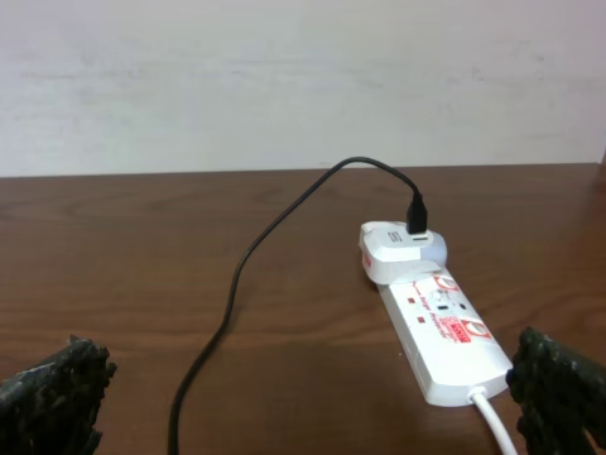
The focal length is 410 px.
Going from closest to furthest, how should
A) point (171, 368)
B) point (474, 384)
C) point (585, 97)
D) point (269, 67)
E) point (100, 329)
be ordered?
point (474, 384) → point (171, 368) → point (100, 329) → point (269, 67) → point (585, 97)

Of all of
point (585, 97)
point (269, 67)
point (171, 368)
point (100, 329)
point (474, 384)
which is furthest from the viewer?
point (585, 97)

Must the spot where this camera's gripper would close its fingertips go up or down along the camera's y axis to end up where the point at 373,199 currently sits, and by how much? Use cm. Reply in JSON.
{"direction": "up", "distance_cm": 7.2}

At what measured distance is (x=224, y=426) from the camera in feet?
0.864

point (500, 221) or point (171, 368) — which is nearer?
point (171, 368)

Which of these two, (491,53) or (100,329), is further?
(491,53)

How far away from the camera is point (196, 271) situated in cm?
40.3

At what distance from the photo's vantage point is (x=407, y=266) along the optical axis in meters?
0.348

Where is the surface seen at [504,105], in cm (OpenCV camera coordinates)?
(30.3, -18.4, 61.6)

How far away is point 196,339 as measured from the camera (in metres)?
0.327

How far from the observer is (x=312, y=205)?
523mm

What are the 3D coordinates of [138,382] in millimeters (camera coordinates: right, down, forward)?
(-118, 111, 291)

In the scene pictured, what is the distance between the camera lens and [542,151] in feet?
2.173

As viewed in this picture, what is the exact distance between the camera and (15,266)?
15.94 inches

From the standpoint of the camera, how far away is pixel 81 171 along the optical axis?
0.596 m

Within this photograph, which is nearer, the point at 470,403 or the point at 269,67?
the point at 470,403

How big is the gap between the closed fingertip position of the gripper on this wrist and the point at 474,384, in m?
0.215

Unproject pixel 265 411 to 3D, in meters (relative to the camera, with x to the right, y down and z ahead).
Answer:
(-0.025, 0.123, 0.273)

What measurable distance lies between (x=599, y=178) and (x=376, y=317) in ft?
1.578

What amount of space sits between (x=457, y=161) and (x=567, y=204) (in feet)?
0.570

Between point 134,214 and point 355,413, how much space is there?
360 mm

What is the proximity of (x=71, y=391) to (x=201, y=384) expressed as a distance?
0.222 metres

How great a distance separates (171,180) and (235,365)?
355 millimetres

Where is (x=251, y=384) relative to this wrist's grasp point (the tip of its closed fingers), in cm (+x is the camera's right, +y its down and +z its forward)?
(-3.5, 7.7, 19.5)

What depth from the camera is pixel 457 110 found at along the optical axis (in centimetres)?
61.3

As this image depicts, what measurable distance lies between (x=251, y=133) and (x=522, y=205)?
0.380 metres

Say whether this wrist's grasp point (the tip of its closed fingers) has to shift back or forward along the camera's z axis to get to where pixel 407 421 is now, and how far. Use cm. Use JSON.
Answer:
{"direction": "forward", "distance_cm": 17.3}
